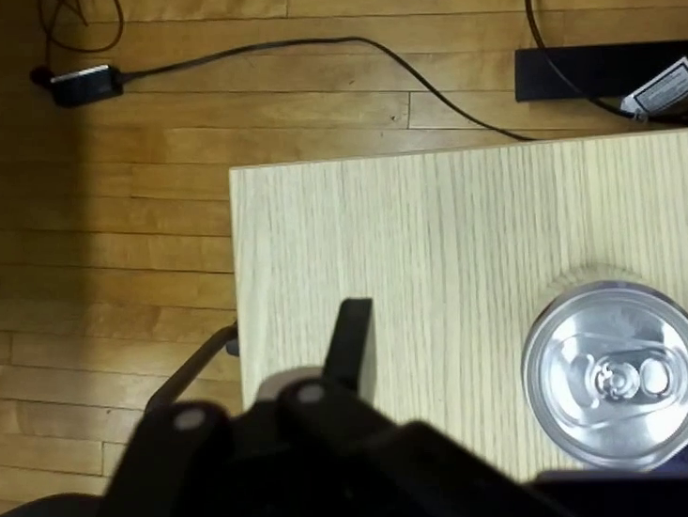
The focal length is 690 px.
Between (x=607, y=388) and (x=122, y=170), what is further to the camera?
(x=122, y=170)

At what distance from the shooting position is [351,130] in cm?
103.6

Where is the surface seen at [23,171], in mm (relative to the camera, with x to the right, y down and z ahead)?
(-532, -146, 1234)

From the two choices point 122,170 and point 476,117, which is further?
point 122,170

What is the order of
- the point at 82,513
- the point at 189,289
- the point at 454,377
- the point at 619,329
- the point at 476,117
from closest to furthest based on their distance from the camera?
1. the point at 619,329
2. the point at 454,377
3. the point at 82,513
4. the point at 476,117
5. the point at 189,289

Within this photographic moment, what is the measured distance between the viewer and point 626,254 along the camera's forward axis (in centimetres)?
29.4

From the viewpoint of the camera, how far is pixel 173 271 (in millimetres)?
1156

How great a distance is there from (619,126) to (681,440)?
0.806 m

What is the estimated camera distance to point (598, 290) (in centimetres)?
21.0

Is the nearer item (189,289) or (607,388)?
(607,388)

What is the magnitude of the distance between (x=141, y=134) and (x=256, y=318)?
2.941 ft

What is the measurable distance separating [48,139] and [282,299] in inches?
40.08

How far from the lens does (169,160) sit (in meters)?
1.142

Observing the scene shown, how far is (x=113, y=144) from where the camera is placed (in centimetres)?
117.4

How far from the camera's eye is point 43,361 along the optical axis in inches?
49.18

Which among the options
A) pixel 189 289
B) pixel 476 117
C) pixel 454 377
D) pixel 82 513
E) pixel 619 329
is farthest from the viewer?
pixel 189 289

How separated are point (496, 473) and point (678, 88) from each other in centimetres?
84.8

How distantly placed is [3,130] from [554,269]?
46.17 inches

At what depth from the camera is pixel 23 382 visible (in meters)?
1.265

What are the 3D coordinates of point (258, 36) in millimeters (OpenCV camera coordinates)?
(-128, -340, 1075)

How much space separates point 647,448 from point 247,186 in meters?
0.211

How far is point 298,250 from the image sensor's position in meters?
0.328

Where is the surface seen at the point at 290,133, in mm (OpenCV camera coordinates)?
(-79, -192, 1069)
